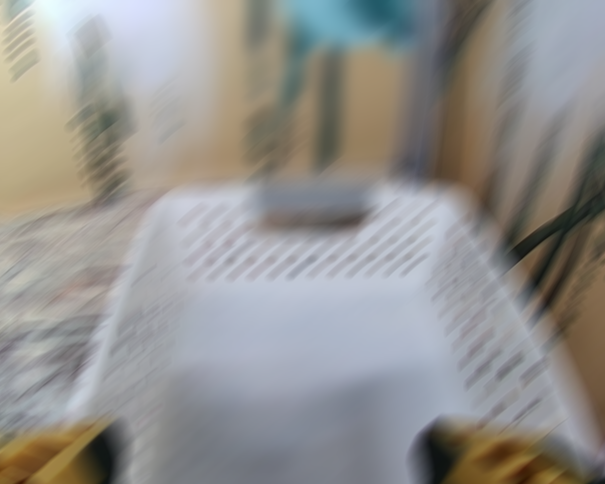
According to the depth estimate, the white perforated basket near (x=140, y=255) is 7 inches from the camera.
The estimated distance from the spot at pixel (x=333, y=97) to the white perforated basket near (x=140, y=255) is 13 inches.
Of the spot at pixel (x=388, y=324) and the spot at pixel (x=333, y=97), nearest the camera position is the spot at pixel (x=388, y=324).
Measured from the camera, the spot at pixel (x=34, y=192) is 15 inches away.
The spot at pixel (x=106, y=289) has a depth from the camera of 11 inches.
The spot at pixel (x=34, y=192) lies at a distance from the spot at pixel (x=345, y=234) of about 16 inches.
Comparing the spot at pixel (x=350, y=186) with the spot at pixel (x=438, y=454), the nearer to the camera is the spot at pixel (x=438, y=454).
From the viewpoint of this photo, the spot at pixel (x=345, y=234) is 10 inches away.
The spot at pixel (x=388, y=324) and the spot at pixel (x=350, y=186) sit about 4 inches from each other.
